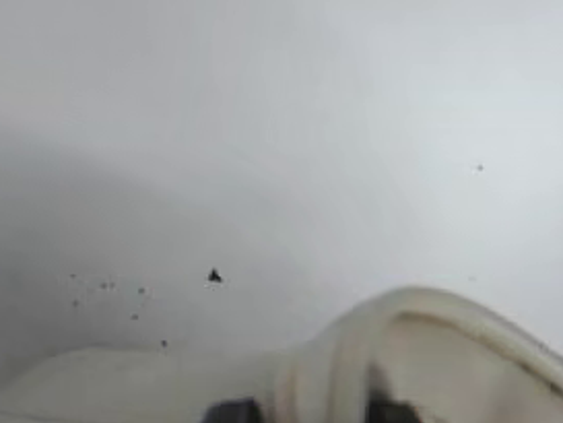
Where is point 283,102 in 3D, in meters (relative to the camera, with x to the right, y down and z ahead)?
(0.001, -0.029, 0.270)

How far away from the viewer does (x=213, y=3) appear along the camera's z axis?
0.872 ft

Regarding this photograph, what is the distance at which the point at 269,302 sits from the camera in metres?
0.259

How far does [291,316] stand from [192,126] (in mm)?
55

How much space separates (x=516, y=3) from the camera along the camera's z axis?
30.8 cm

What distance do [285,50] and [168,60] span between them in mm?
34

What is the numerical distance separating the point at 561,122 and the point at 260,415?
0.220 m

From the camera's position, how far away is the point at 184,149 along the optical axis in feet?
0.840

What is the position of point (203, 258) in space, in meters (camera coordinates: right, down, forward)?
(-0.020, 0.012, 0.253)

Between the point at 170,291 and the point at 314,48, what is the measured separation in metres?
0.079

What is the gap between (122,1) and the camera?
255mm

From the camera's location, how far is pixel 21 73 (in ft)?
0.794

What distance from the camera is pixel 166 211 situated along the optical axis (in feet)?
0.824

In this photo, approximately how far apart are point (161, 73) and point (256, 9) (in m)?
0.034

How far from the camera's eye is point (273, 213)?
263 millimetres

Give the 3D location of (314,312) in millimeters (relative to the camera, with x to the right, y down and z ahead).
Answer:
(9, 26, 263)

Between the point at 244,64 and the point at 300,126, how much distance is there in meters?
0.022

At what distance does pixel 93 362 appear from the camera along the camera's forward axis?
235 millimetres
